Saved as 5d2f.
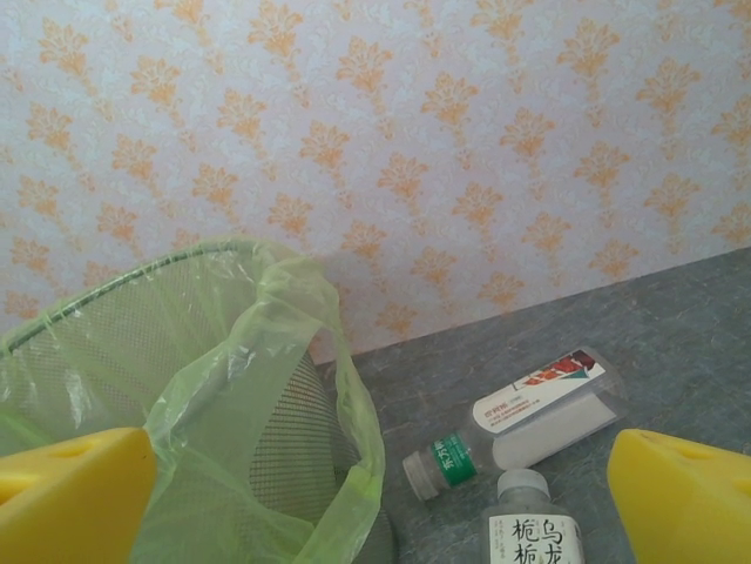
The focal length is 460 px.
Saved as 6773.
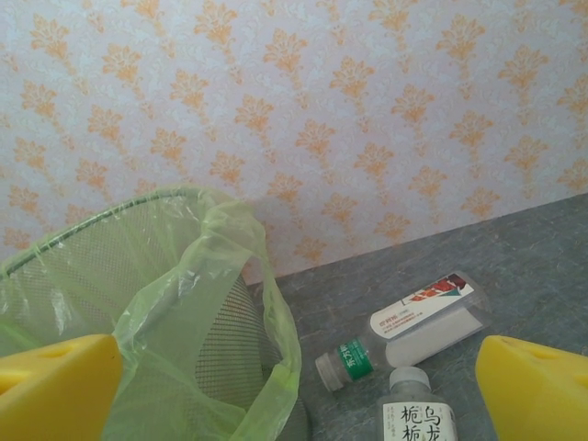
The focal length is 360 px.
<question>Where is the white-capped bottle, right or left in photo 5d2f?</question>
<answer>Right.</answer>
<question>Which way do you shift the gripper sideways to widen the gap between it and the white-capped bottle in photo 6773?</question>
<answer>Left.</answer>
